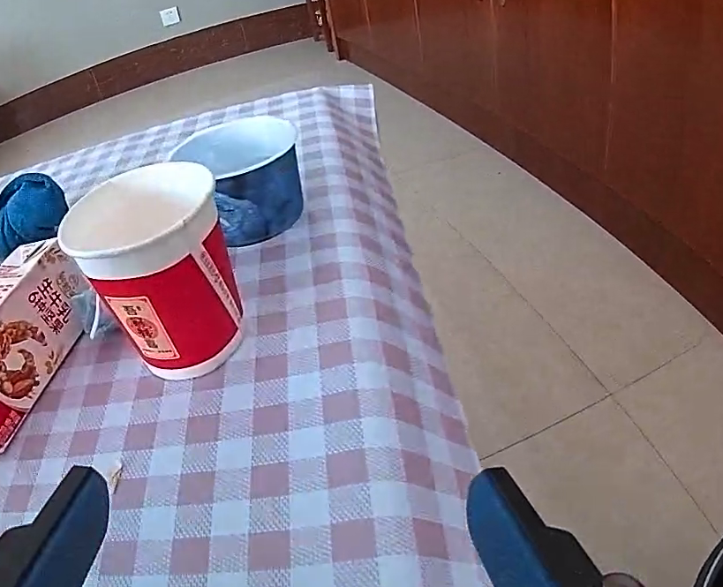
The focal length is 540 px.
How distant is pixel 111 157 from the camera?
472 mm

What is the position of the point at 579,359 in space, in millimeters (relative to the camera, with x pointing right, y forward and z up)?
(345, 801, -98)

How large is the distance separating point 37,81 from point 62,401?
2.654m

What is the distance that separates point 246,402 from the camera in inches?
8.67

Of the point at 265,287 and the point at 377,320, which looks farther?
the point at 265,287

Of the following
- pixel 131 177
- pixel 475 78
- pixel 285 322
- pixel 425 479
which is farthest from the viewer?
pixel 475 78

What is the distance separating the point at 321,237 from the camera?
30.7 cm

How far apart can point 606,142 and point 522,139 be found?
0.978 ft

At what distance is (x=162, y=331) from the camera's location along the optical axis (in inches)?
8.30

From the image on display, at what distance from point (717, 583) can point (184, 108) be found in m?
2.172

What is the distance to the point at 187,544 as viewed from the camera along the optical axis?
171 mm

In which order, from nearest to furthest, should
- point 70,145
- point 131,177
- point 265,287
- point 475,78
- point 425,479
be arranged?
point 425,479
point 131,177
point 265,287
point 475,78
point 70,145

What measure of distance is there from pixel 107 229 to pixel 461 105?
4.471 ft

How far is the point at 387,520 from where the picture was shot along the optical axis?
6.75 inches

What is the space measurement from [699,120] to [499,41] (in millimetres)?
562

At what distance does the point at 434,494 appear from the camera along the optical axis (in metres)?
0.190

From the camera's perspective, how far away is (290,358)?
237 millimetres

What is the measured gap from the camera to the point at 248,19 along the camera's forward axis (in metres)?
2.418

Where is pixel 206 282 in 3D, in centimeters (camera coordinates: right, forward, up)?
(-6.2, 21.0, 0.5)

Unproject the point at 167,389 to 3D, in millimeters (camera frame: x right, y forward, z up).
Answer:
(-88, 232, -44)

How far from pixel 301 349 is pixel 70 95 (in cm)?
267.6

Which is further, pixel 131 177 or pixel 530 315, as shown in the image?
pixel 530 315

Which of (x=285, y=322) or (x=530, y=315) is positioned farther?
(x=530, y=315)
